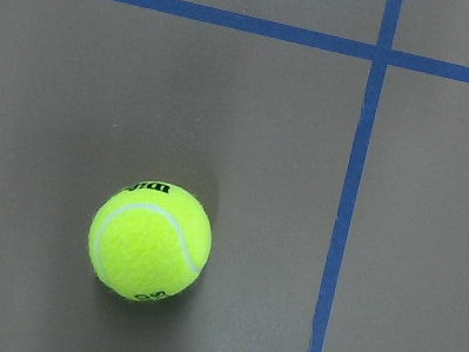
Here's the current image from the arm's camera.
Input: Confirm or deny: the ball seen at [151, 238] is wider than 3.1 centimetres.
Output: Yes
